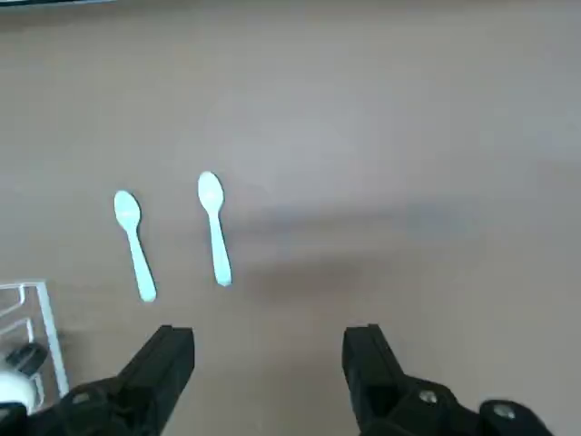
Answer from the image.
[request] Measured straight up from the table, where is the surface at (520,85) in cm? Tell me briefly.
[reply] The surface at (520,85) is 0.0 centimetres above the table.
